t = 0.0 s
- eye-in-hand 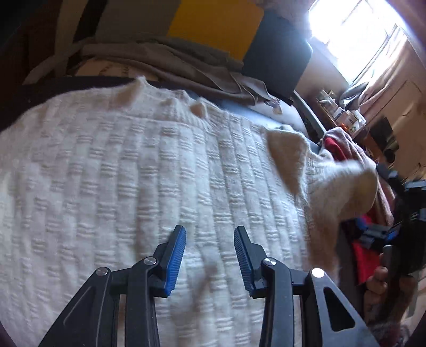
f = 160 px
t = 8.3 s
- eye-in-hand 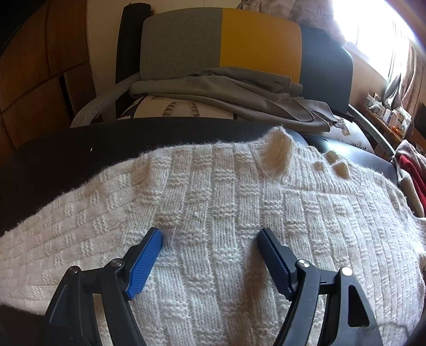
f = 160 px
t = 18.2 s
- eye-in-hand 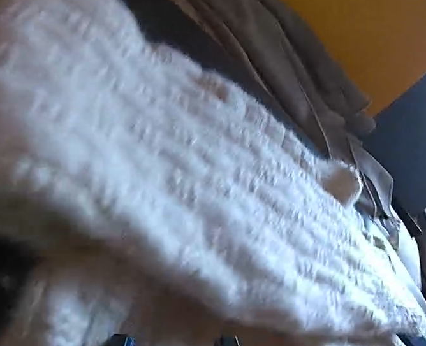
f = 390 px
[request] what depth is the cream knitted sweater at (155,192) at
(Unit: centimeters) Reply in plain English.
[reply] Looks like 12.6 cm.
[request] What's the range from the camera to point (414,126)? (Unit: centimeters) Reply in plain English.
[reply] I'd say 93.4 cm.
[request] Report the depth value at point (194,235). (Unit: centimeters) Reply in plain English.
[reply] 12.9 cm or so.
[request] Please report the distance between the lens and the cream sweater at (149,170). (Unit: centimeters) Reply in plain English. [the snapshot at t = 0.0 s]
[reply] That's 14.3 cm.
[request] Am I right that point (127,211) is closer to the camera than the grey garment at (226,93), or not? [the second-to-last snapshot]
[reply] yes
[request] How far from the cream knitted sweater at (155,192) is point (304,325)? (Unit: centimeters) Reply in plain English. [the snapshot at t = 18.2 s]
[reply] It's about 9.2 cm.
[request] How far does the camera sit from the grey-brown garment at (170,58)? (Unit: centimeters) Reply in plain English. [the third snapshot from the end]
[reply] I'd say 44.0 cm.
